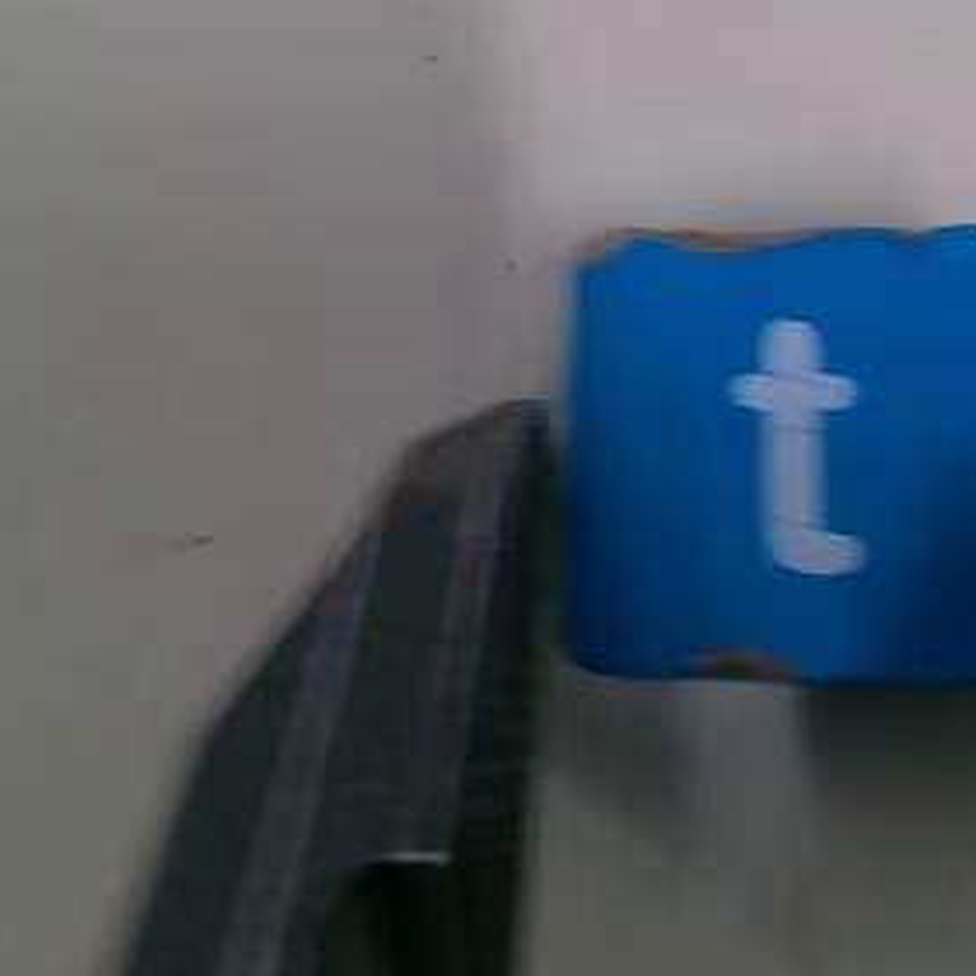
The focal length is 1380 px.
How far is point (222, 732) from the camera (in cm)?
6.8
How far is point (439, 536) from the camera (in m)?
0.079
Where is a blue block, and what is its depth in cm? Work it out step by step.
Pixel: (802, 425)
Edge pixels: (806, 239), (806, 680)
Size in pixels = 680 - 239 = 441 px
Physical size ~ 3.0 cm
Depth = focal length * physical size / size in pixels = 1380 * 3.0 / 441 = 9.4 cm
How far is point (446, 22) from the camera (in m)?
0.119
